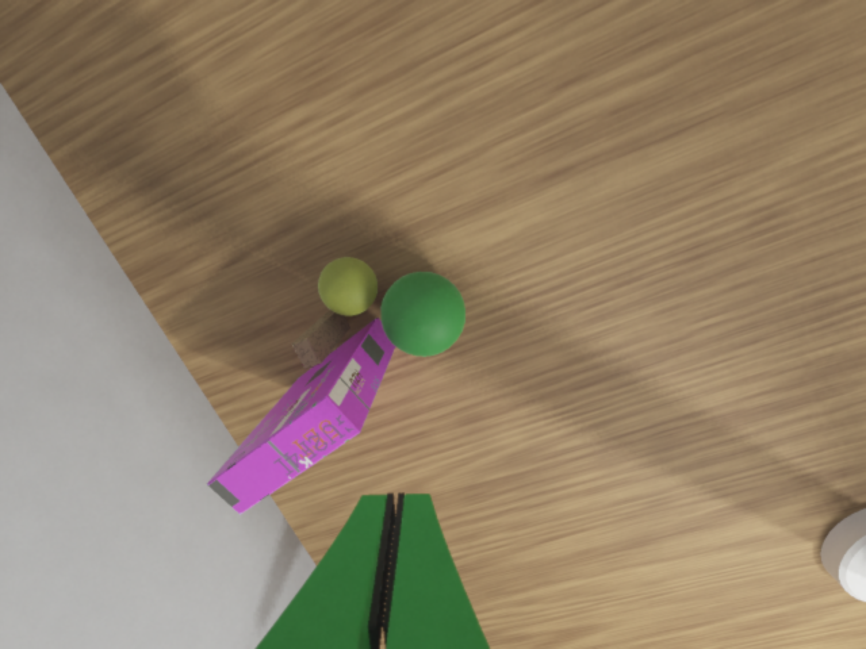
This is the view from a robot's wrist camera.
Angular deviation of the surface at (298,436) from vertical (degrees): 90
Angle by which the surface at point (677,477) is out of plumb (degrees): 90
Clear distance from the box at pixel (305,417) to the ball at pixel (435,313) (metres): 0.008
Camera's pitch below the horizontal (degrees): 71
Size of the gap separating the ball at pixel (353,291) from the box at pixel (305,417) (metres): 0.012
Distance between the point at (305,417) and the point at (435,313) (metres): 0.094
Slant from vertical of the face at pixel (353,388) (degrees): 0
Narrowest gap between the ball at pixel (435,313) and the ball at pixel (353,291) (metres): 0.007
